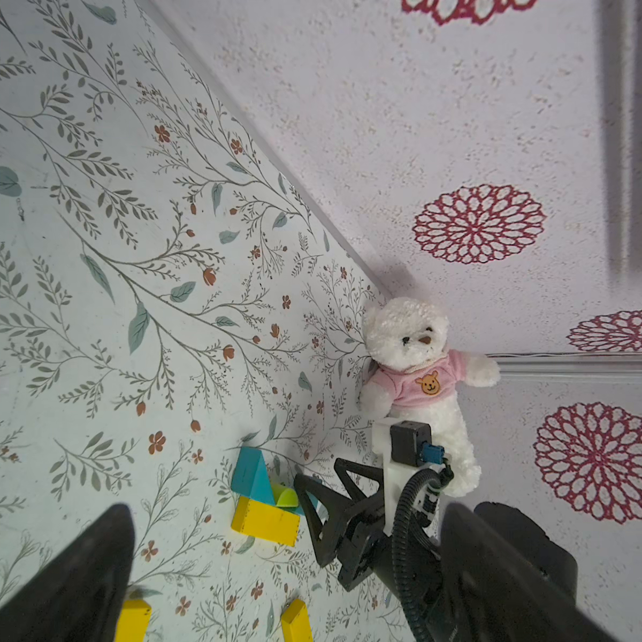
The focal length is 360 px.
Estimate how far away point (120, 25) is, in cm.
31.4
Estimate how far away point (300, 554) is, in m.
0.42
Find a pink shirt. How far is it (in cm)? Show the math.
Pixel: (419, 386)
Edges: (387, 390), (466, 371)
Size in pixels = √((466 - 387)² + (390 - 371)²) = 81 px
Actual size ≈ 13.3 cm
Distance from the camera = focal length · actual size / size in pixels = 360 · 13.3 / 81 = 59.1 cm
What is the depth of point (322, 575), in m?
0.45
